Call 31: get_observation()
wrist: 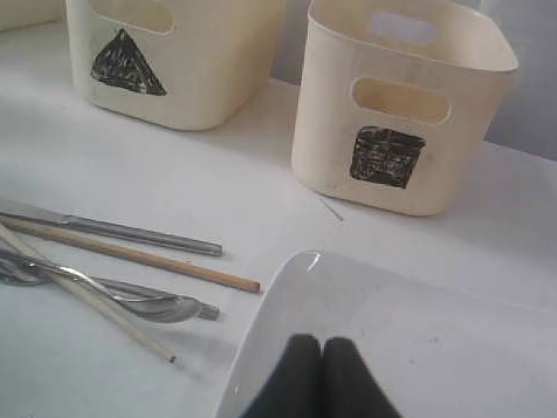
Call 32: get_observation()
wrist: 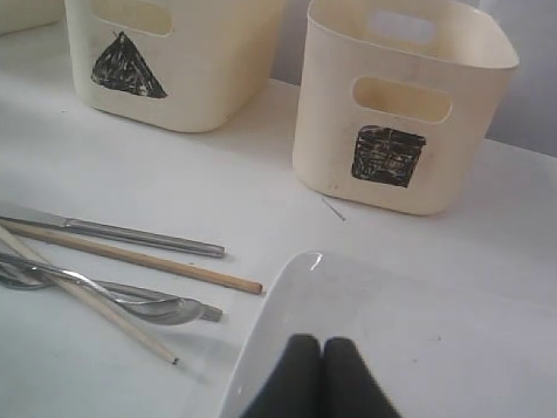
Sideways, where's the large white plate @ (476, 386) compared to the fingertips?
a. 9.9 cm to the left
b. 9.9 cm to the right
b
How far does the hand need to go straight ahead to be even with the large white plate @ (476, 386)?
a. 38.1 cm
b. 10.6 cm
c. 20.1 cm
c
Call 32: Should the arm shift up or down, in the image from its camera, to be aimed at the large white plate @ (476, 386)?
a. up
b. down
b
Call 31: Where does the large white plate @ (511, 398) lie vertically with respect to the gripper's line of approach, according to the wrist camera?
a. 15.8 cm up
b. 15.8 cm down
b
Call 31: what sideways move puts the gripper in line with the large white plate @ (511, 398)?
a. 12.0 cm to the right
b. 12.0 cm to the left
a
